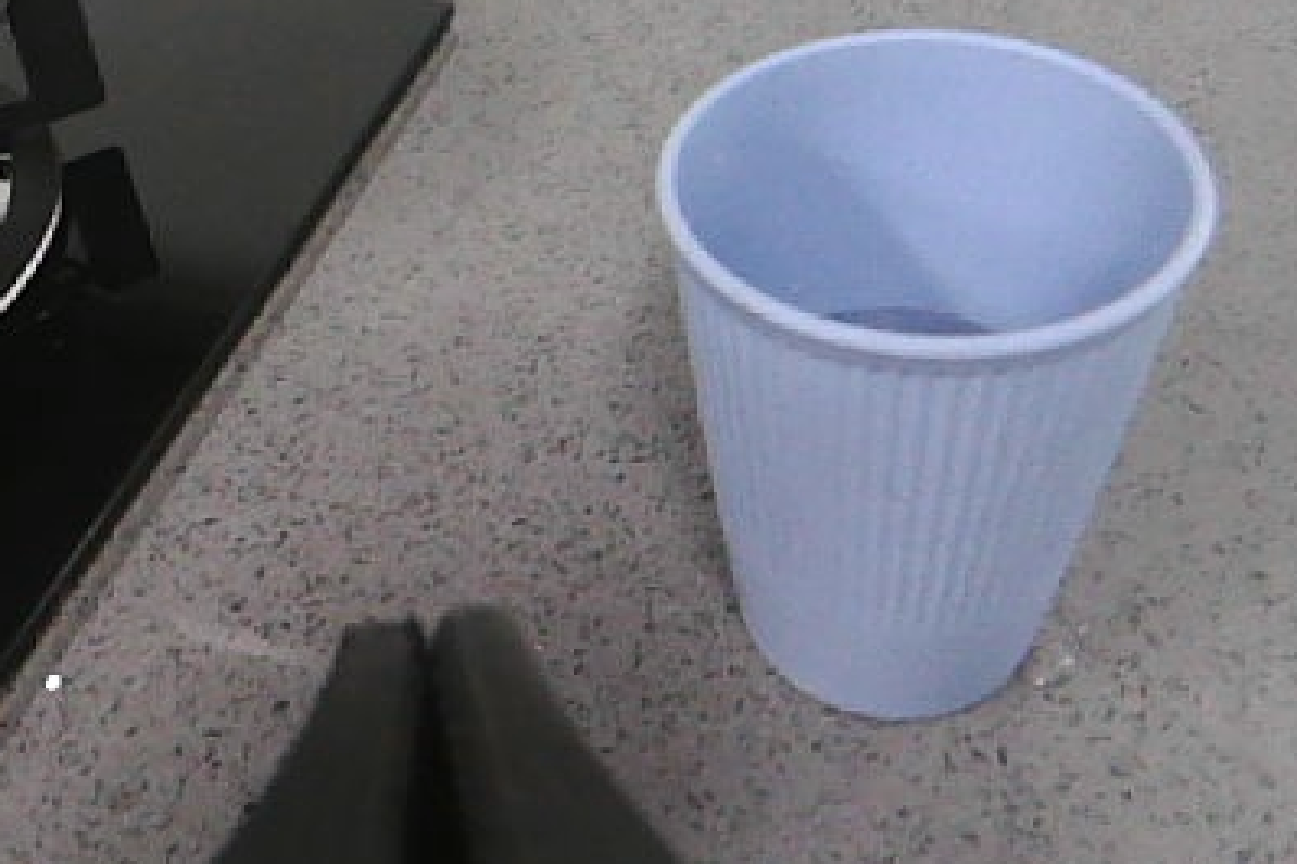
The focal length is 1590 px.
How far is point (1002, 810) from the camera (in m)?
0.283
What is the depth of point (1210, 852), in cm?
27.3
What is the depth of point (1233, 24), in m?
0.451
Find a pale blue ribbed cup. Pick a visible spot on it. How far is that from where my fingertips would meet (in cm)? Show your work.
Where the fingertips would meet: at (454, 735), depth: about 11.7 cm
Pale blue ribbed cup: at (943, 236), depth: about 29.5 cm
Forward = object depth - fingertip depth = 29.5 - 11.7 = 17.8 cm
Right of the fingertips: about 9.1 cm
Down from the fingertips: about -4.4 cm
Total distance = sqrt(forward^2 + right^2 + down^2) = sqrt(17.8^2 + 9.1^2 + (-4.4)^2) = 20.5 cm
